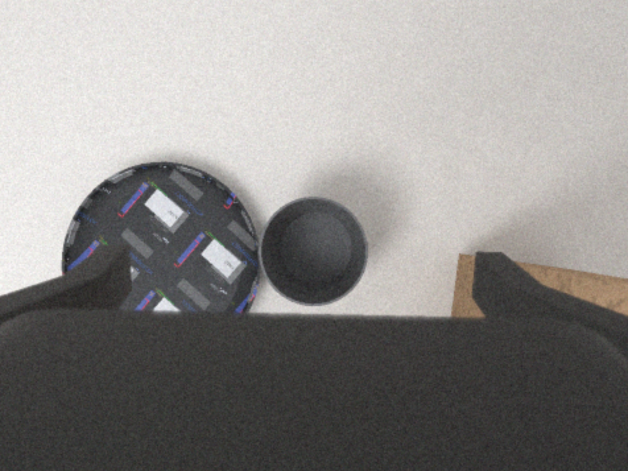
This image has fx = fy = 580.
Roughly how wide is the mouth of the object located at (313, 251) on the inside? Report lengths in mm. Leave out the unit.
58
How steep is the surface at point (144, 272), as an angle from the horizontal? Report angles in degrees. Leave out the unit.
0
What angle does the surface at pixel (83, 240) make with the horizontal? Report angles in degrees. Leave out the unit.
30
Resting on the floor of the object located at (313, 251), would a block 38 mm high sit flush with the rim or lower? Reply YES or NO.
YES
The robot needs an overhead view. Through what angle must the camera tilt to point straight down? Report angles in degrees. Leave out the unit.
2
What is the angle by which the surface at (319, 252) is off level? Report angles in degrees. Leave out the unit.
0
